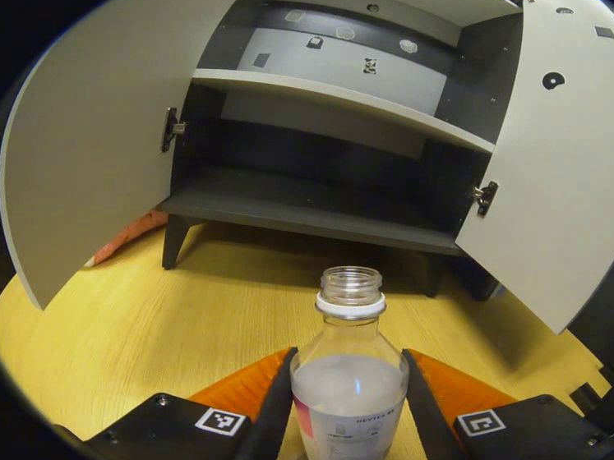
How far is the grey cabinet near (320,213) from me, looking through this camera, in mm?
around 357 mm

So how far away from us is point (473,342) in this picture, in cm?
around 29.9 cm

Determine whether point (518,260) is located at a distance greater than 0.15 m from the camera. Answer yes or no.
yes

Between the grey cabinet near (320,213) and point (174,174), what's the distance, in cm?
around 21.0 cm

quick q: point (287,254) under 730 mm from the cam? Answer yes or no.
yes

